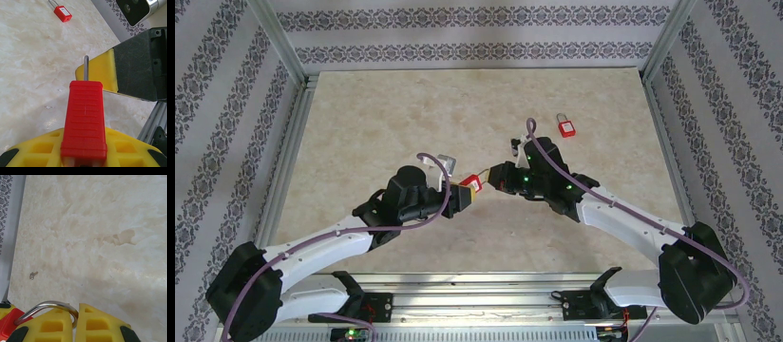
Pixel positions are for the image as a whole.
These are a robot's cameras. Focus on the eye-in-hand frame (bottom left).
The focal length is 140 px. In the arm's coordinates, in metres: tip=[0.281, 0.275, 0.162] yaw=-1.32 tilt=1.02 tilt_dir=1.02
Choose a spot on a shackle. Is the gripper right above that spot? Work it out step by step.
Shackle: pixel (47, 306)
Where the gripper would land: (151, 298)
Offset right in the picture ≈ 0.001 m
Offset up in the picture ≈ 0.005 m (measured in the arm's xy plane; from this camera angle, the point appears below the landing spot)
Picture right, in the arm's axes = (cos(yaw), sin(yaw)) = (cos(-1.32), sin(-1.32)) = (0.248, -0.969)
Picture up, in the arm's axes = (-sin(yaw), cos(yaw)) = (0.969, 0.248)
Move = offset right * picture right + offset up * picture up = 0.001 * (0.248, -0.969) + 0.005 * (0.969, 0.248) = (0.005, 0.000) m
New position = tip + move = (0.281, 0.275) + (0.005, 0.000) = (0.286, 0.275) m
Length of the move = sqrt(0.005^2 + 0.000^2) = 0.005 m
Lined up (within 0.02 m)? 0.005 < 0.02, so yes
